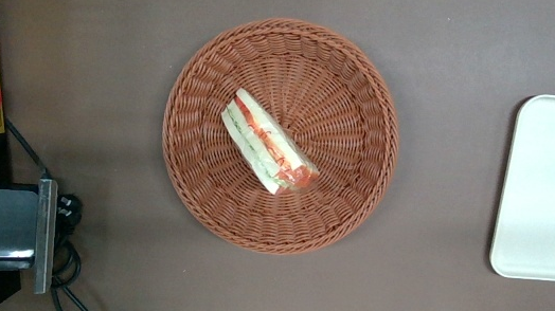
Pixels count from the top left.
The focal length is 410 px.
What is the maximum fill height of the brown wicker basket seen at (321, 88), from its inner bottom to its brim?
Around 42 mm.

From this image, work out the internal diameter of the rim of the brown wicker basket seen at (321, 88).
Around 277 mm.

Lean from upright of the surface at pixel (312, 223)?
Around 44°.

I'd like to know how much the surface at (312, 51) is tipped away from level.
Around 63°.

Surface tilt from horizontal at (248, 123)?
Around 47°.

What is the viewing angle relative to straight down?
Around 9°.

